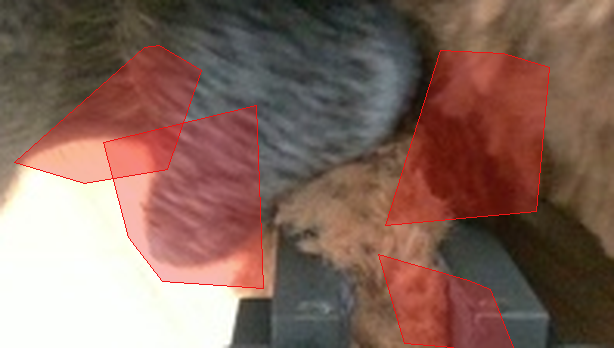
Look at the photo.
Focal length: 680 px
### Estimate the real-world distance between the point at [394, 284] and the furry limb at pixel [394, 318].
0.2 inches

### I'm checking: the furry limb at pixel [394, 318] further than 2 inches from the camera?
yep

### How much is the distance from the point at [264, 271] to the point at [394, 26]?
1.8 inches

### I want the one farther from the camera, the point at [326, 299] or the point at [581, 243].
the point at [581, 243]

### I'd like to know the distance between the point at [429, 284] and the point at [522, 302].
0.5 inches

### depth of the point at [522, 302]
3.1 inches

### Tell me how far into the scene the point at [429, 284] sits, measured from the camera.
3.4 inches

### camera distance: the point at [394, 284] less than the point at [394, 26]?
yep

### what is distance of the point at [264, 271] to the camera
4.5 inches

